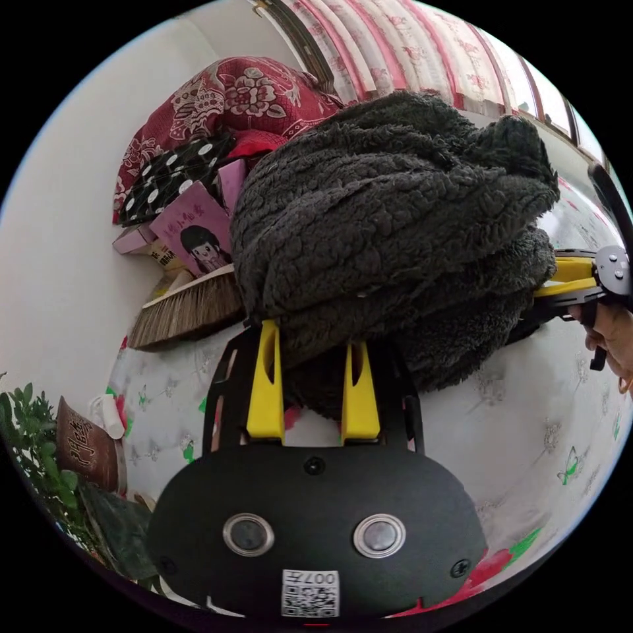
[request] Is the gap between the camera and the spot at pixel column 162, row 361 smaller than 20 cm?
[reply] Nope
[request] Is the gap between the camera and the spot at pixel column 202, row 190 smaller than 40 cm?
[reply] Yep
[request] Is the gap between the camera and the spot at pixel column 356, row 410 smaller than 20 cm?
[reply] Yep
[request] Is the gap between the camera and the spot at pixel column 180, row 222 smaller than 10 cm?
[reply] Nope
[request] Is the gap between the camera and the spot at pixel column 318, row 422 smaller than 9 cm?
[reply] Nope
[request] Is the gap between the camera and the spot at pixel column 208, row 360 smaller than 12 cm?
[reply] Nope
